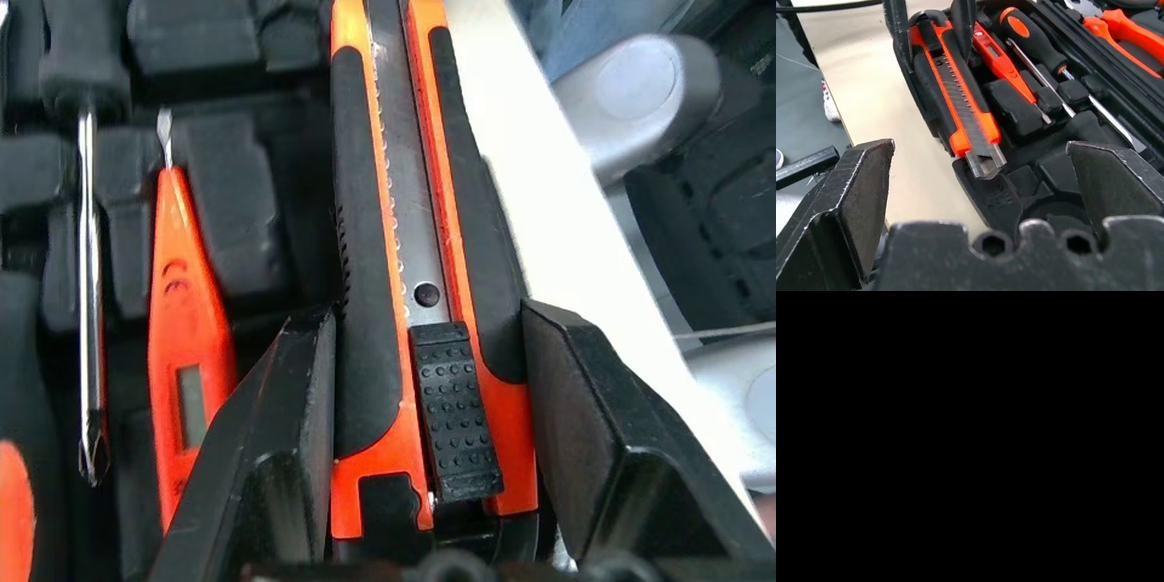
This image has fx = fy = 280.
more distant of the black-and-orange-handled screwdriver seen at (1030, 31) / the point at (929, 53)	black-and-orange-handled screwdriver seen at (1030, 31)
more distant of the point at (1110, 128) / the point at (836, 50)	point at (836, 50)
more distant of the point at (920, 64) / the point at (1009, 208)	point at (920, 64)
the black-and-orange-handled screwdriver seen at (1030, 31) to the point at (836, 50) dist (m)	0.18
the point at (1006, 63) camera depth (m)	0.23
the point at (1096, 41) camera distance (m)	0.23
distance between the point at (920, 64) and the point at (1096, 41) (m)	0.15
